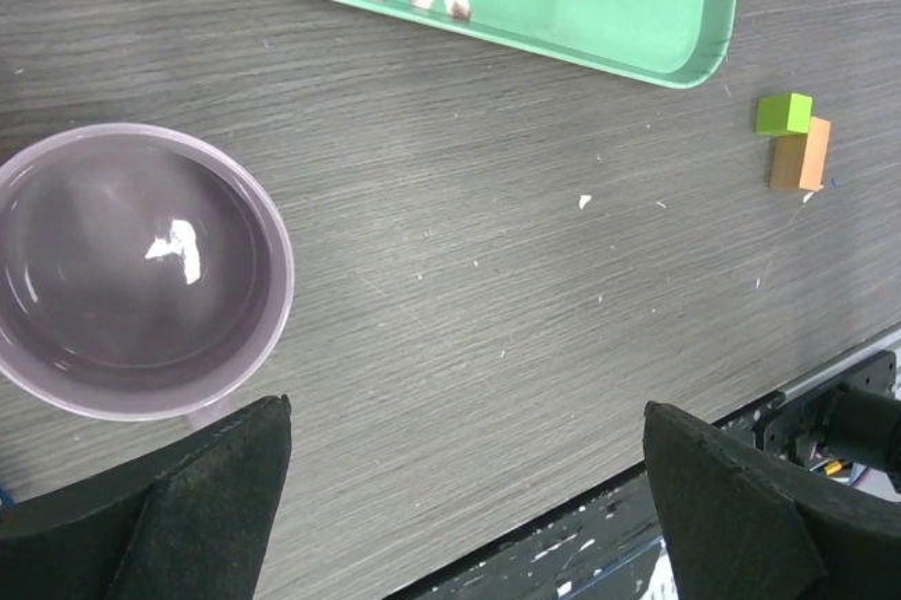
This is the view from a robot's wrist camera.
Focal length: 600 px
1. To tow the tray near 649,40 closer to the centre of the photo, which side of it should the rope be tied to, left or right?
left
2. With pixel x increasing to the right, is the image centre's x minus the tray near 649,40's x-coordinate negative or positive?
negative
